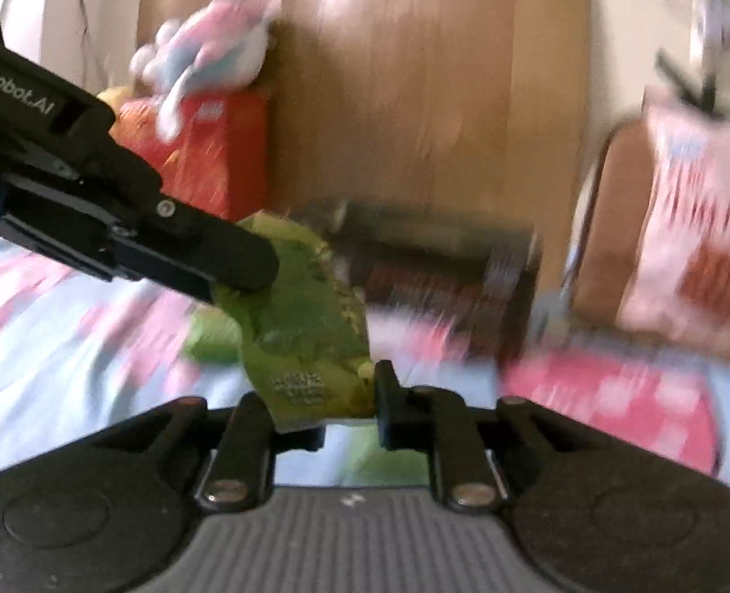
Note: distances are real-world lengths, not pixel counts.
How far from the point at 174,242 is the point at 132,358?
0.539 ft

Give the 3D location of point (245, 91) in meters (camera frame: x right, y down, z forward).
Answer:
(-0.160, -0.276, 0.501)

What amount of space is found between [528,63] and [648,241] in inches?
9.16

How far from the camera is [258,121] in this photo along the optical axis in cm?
51.4

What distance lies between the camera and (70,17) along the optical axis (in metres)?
0.540

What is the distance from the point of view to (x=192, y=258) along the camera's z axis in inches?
5.76

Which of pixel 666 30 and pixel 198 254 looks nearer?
pixel 198 254

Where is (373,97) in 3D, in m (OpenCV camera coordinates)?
(0.012, -0.248, 0.481)

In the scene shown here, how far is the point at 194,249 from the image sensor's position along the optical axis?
0.147 meters

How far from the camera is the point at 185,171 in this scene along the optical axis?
0.489 meters

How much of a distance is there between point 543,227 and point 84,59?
2.942 feet

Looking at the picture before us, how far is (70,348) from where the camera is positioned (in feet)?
0.853

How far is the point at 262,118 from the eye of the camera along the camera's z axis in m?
0.519

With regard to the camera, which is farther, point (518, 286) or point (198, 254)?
point (518, 286)

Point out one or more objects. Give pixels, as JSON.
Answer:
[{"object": "green snack packet", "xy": [305, 316]}]

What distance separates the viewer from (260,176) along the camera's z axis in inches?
21.76

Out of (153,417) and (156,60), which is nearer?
(153,417)

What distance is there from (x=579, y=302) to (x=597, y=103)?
229mm
